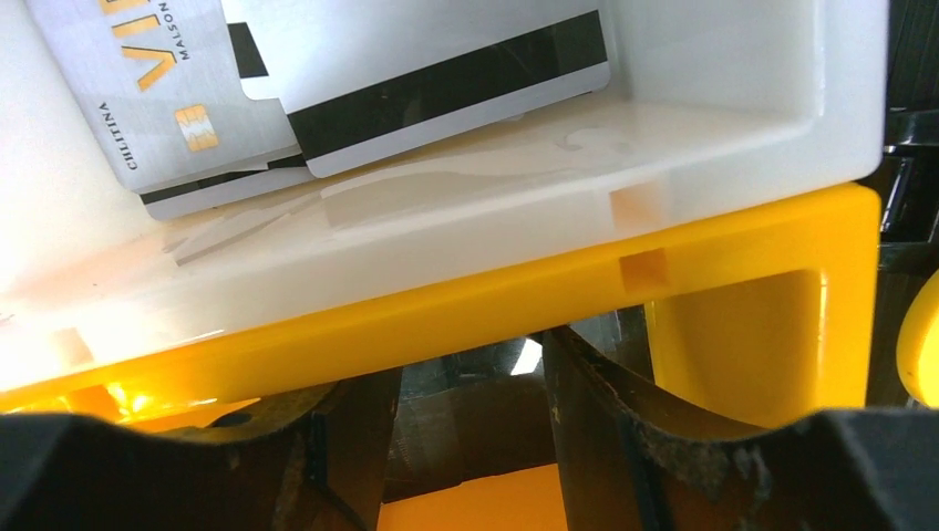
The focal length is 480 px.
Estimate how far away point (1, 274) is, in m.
0.137
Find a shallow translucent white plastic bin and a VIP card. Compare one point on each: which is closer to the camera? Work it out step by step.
Shallow translucent white plastic bin: pixel (732, 124), depth ~ 7.3 cm
VIP card: pixel (389, 74), depth ~ 12.5 cm
Compare the depths: 7.3 < 12.5
Closer: shallow translucent white plastic bin
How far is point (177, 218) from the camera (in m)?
0.139
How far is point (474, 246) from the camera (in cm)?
7.0
